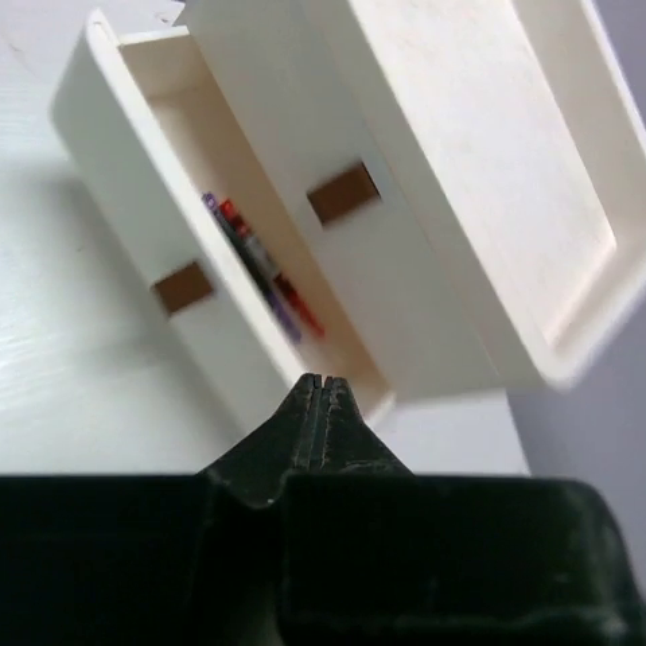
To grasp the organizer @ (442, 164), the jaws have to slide right.
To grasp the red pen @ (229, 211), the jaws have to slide left.
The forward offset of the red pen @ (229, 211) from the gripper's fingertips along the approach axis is 18.9 centimeters.
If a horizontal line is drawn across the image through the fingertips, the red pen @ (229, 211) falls above it.
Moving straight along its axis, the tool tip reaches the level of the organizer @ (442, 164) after 12.2 centimeters.
